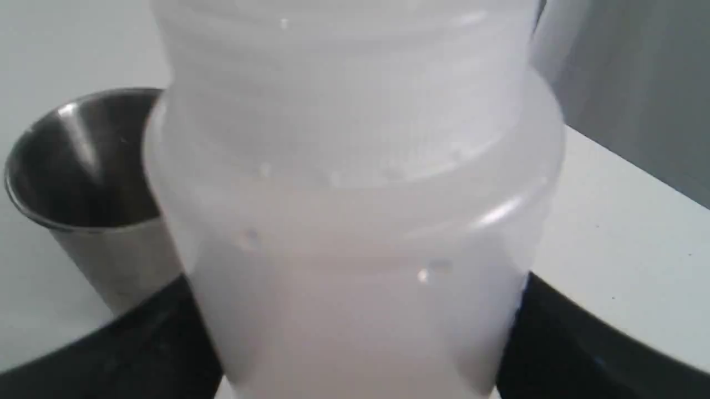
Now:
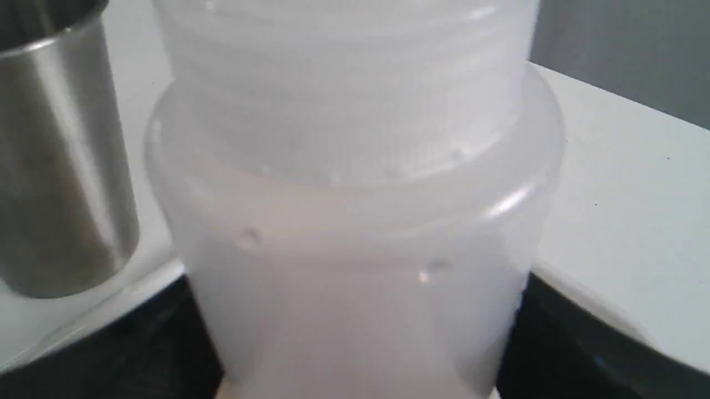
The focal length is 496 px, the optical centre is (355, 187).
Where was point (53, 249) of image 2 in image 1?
hidden
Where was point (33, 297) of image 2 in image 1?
hidden
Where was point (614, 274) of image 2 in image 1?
hidden
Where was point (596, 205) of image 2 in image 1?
[611, 295]
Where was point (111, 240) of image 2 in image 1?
hidden
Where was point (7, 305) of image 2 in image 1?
hidden
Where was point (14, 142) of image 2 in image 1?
[149, 270]
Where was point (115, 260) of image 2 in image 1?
hidden
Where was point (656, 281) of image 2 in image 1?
hidden
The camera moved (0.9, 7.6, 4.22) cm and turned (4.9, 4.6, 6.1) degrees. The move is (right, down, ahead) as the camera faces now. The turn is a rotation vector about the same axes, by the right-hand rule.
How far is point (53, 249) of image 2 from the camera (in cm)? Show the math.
Match in image 1: hidden, so can't triangulate
Estimated depth ≈ 19.8 cm
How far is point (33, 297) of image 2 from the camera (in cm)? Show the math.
Match in image 1: hidden, so can't triangulate
Estimated depth ≈ 21.8 cm
